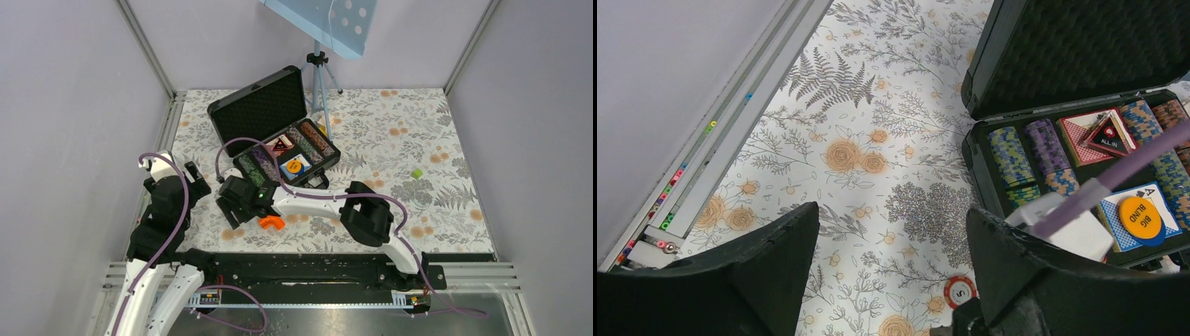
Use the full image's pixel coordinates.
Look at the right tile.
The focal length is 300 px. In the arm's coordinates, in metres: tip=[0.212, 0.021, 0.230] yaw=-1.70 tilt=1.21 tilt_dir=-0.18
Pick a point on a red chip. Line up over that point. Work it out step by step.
Red chip: at (960, 291)
Spot straight below the gripper: (867, 248)
Error right in the picture ≈ 0.111 m
Error up in the picture ≈ -0.049 m
Picture right, in the arm's axes = (cos(yaw), sin(yaw)) = (cos(-1.70), sin(-1.70)) = (-0.129, -0.992)
Picture up, in the arm's axes = (-sin(yaw), cos(yaw)) = (0.992, -0.129)
Move = error right × picture right + error up × picture up = 0.111 × (-0.129, -0.992) + (-0.049) × (0.992, -0.129) = (-0.063, -0.104) m
New position = tip + move = (0.212, 0.021) + (-0.063, -0.104) = (0.149, -0.083) m
Length of the move = √((-0.063)² + (-0.104)²) = 0.122 m
Lined up to begin with (within 0.02 m)? 0.122 ≥ 0.02, so no
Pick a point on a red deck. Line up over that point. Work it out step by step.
Red deck: at (1081, 130)
Spot straight below the gripper: (867, 248)
Error right in the picture ≈ 0.265 m
Error up in the picture ≈ 0.145 m
Picture right, in the arm's axes = (cos(yaw), sin(yaw)) = (cos(-1.70), sin(-1.70)) = (-0.129, -0.992)
Picture up, in the arm's axes = (-sin(yaw), cos(yaw)) = (0.992, -0.129)
Move = error right × picture right + error up × picture up = 0.265 × (-0.129, -0.992) + 0.145 × (0.992, -0.129) = (0.110, -0.282) m
New position = tip + move = (0.212, 0.021) + (0.110, -0.282) = (0.322, -0.261) m
Length of the move = √(0.110² + (-0.282)²) = 0.303 m
Lined up to begin with (within 0.02 m)? 0.303 ≥ 0.02, so no
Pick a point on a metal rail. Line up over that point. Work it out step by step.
Metal rail: at (730, 133)
Spot straight below the gripper: (867, 248)
Error right in the picture ≈ -0.186 m
Error up in the picture ≈ 0.145 m
Picture right, in the arm's axes = (cos(yaw), sin(yaw)) = (cos(-1.70), sin(-1.70)) = (-0.129, -0.992)
Picture up, in the arm's axes = (-sin(yaw), cos(yaw)) = (0.992, -0.129)
Move = error right × picture right + error up × picture up = -0.186 × (-0.129, -0.992) + 0.145 × (0.992, -0.129) = (0.168, 0.166) m
New position = tip + move = (0.212, 0.021) + (0.168, 0.166) = (0.380, 0.187) m
Length of the move = √(0.168² + 0.166²) = 0.236 m
Lined up to begin with (within 0.02 m)? 0.236 ≥ 0.02, so no
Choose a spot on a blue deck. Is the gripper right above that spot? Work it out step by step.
Blue deck: at (1112, 215)
Spot straight below the gripper: (867, 248)
Error right in the picture ≈ 0.280 m
Error up in the picture ≈ 0.034 m
Picture right, in the arm's axes = (cos(yaw), sin(yaw)) = (cos(-1.70), sin(-1.70)) = (-0.129, -0.992)
Picture up, in the arm's axes = (-sin(yaw), cos(yaw)) = (0.992, -0.129)
Move = error right × picture right + error up × picture up = 0.280 × (-0.129, -0.992) + 0.034 × (0.992, -0.129) = (-0.002, -0.282) m
New position = tip + move = (0.212, 0.021) + (-0.002, -0.282) = (0.210, -0.261) m
Length of the move = √((-0.002)² + (-0.282)²) = 0.282 m
Lined up (within 0.02 m)? 0.282 ≥ 0.02, so no
